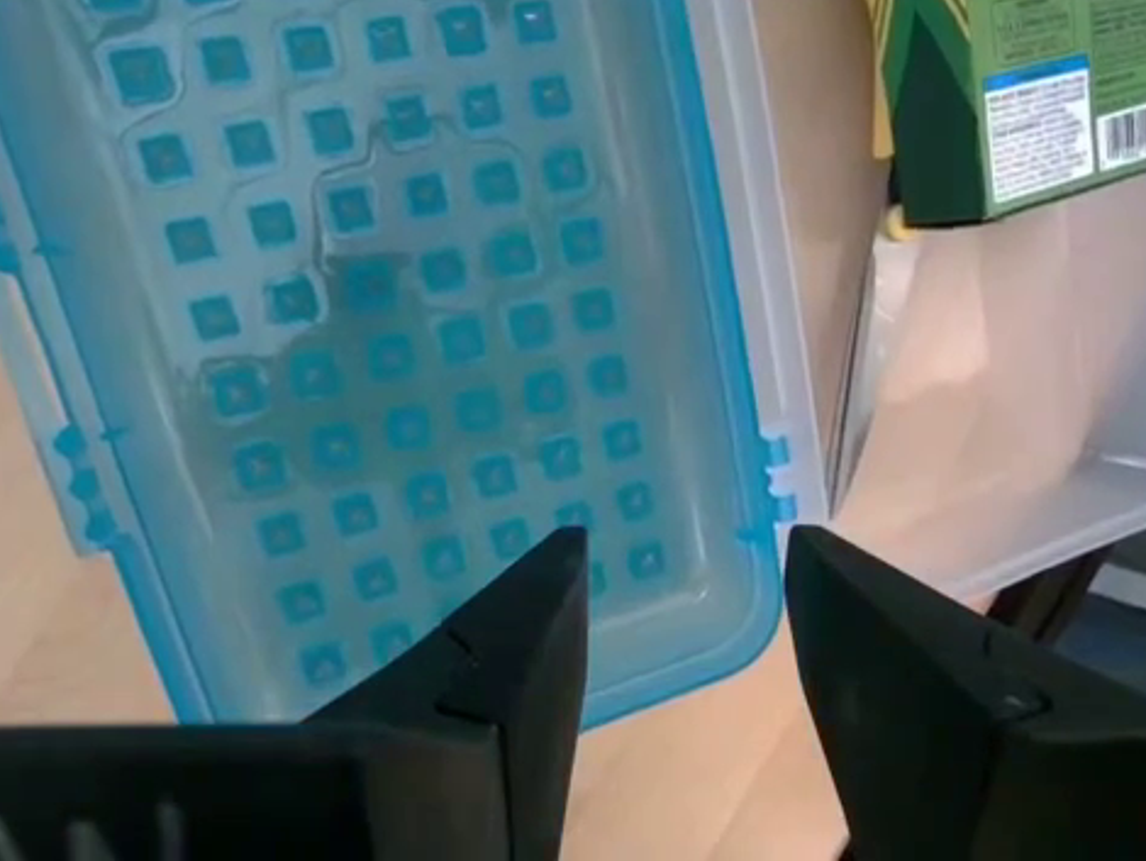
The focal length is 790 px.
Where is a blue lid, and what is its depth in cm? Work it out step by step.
Pixel: (335, 203)
Edge pixels: (6, 353), (747, 353)
Size in the image = 747 - 6 = 741 px
True size ≈ 16.9 cm
Distance from the camera = focal length * true size / size in the image = 790 * 16.9 / 741 = 18.0 cm
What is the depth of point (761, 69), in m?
0.20
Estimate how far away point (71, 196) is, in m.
0.16
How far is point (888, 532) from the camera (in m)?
0.24
